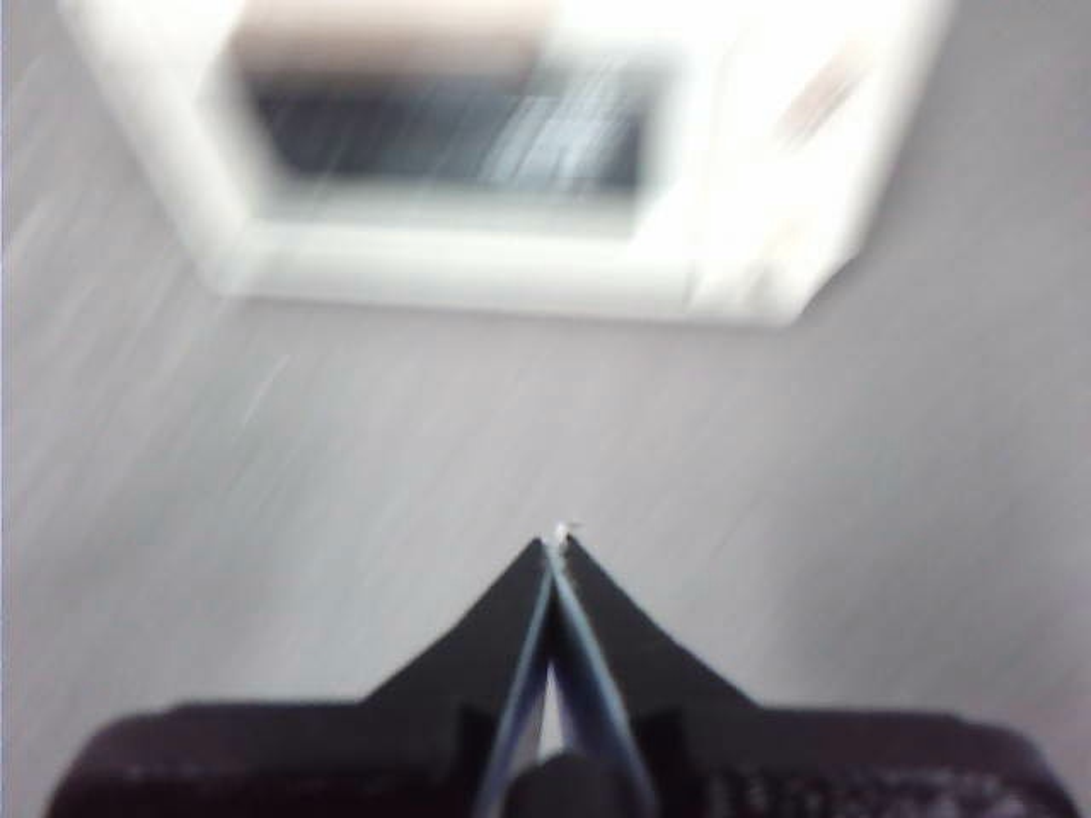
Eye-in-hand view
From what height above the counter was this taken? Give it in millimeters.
Approx. 363 millimetres.

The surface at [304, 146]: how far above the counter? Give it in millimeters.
Approx. 110 millimetres.

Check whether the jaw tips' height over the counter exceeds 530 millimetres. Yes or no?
No.

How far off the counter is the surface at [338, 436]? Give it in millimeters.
Approx. 0 millimetres.

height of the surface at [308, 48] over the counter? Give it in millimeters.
Approx. 171 millimetres.

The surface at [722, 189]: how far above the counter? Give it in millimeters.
Approx. 97 millimetres.

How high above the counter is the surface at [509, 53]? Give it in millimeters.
Approx. 169 millimetres.

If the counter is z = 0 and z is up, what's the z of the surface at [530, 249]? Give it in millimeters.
Approx. 46 millimetres.

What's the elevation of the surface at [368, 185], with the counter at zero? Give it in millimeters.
Approx. 85 millimetres.

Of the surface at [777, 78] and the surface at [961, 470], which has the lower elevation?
The surface at [961, 470].

